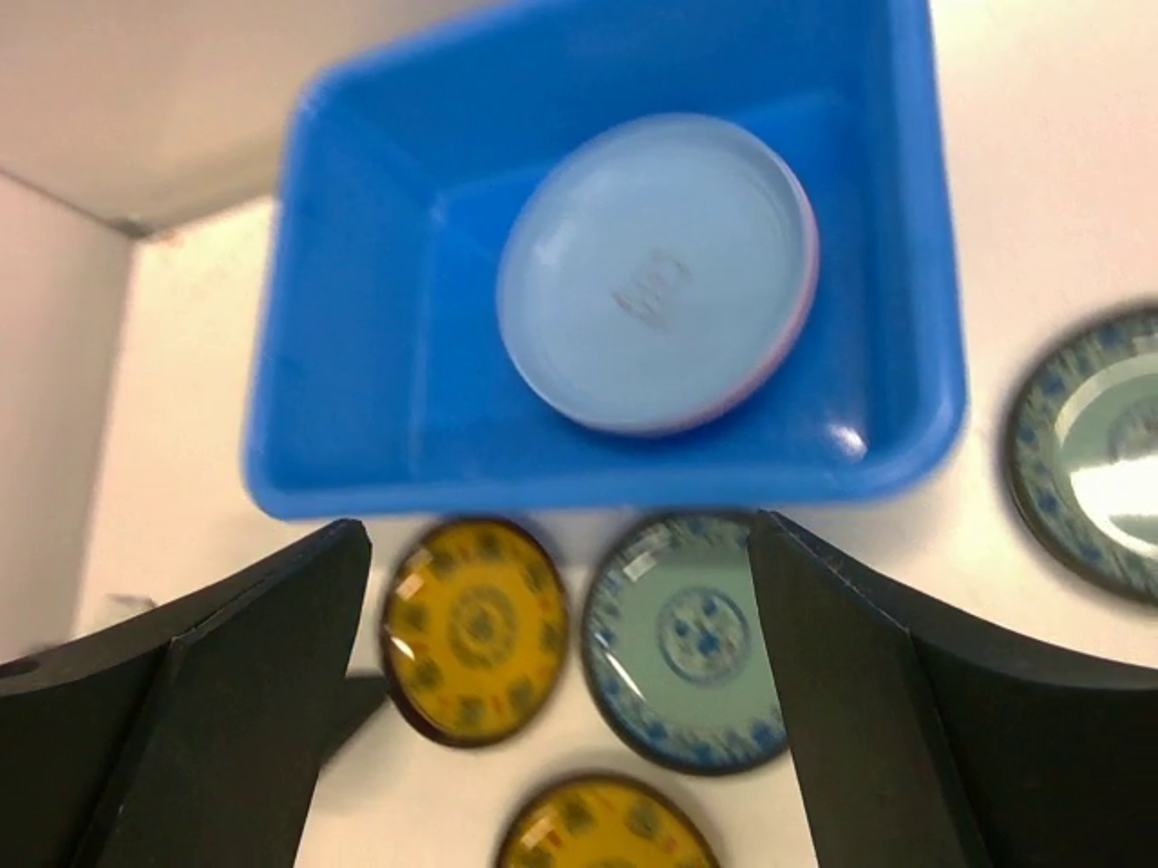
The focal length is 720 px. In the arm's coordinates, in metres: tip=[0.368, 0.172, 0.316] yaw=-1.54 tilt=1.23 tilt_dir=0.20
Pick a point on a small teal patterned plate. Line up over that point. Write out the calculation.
Small teal patterned plate: at (677, 669)
Where the gripper would land: (798, 618)
Error right in the picture ~ -0.070 m
Error up in the picture ~ -0.026 m
Picture right, in the arm's axes = (cos(yaw), sin(yaw)) = (cos(-1.54), sin(-1.54)) = (0.031, -1.000)
Picture up, in the arm's axes = (-sin(yaw), cos(yaw)) = (1.000, 0.031)
Move = error right * picture right + error up * picture up = -0.070 * (0.031, -1.000) + (-0.026) * (1.000, 0.031) = (-0.028, 0.069) m
New position = tip + move = (0.368, 0.172) + (-0.028, 0.069) = (0.340, 0.241) m
Distance to move = sqrt((-0.028)**2 + 0.069**2) = 0.074 m
Lined up before moving (within 0.02 m)? 0.074 >= 0.02, so no
